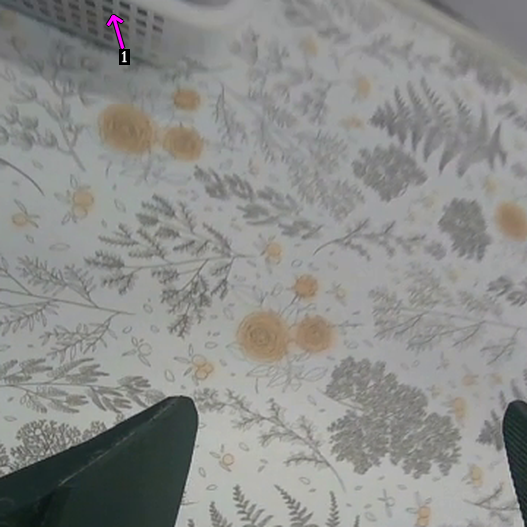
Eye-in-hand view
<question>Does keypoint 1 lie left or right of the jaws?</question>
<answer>I'm going with left.</answer>
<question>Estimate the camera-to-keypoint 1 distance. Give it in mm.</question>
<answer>Looks like 373 mm.</answer>
